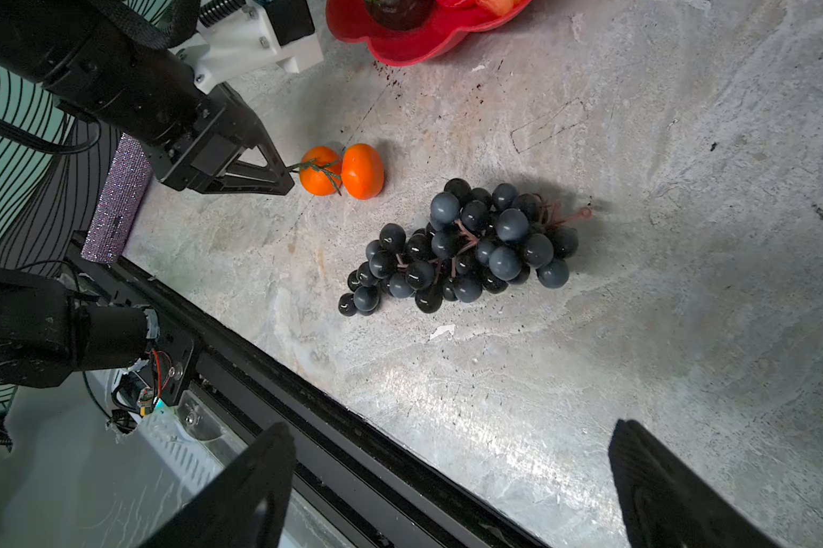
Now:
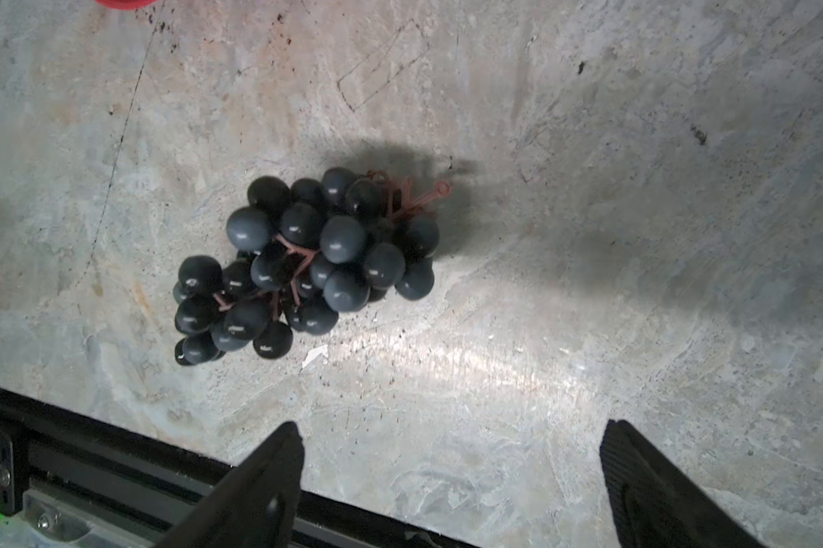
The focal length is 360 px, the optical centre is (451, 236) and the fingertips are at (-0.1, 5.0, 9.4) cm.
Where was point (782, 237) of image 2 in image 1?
out of view
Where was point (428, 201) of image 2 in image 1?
[572, 220]
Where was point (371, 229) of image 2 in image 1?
[529, 226]
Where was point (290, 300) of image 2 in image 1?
[448, 272]
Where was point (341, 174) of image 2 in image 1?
[510, 188]
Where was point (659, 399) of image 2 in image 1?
[763, 441]
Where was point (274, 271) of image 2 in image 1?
[448, 243]
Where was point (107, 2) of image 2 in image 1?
[385, 61]
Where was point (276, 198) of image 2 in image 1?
[463, 193]
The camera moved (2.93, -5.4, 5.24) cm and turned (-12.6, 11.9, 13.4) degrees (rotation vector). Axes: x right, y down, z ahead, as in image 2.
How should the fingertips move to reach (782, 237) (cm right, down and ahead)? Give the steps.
In image 1: out of view, so can't triangulate
Depth by eye ≈ 15.4 cm
Right of the camera = (x − centre x) × depth ÷ focal length = (782 − 451) × 15.4 ÷ 360 = 14.2 cm
Down from the camera = (y − centre y) × depth ÷ focal length = (237 − 236) × 15.4 ÷ 360 = 0.0 cm
Offset = (right, down, depth) − fingertips = (14.2, 0.0, 15.4) − (-0.1, 5.0, 9.4) = (14.3, -5.0, 6.0) cm
Between the fingers? no
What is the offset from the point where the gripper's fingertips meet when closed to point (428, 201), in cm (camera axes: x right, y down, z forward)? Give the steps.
In image 1: (572, 220)
Lens distortion: small
With the camera's turn undone = (572, 220) rotated by (12.6, -11.9, -13.4) degrees = (481, 122)
Parallax in y = 122 − 201 = -79 px
Pixels from centre = 122 − 236 = -114 px
Depth = (focal length × move down − pixels from centre × move ahead) ÷ parallax = (360 × (-5.4) − (-114) × 5.24) ÷ (-79) = (-1944 − (-597.36)) ÷ (-79) = -1346.64 ÷ (-79) = 17.0 cm
Right of the camera = (x − centre x) × depth ÷ focal length = (428 − 451) × 17.0 ÷ 360 = -1.1 cm
Down from the camera = (y − centre y) × depth ÷ focal length = (201 − 236) × 17.0 ÷ 360 = -1.7 cm
Offset = (right, down, depth) − fingertips = (-1.1, -1.7, 17.0) − (-0.1, 5.0, 9.4) = (-1.0, -6.7, 7.6) cm
Between the fingers? no
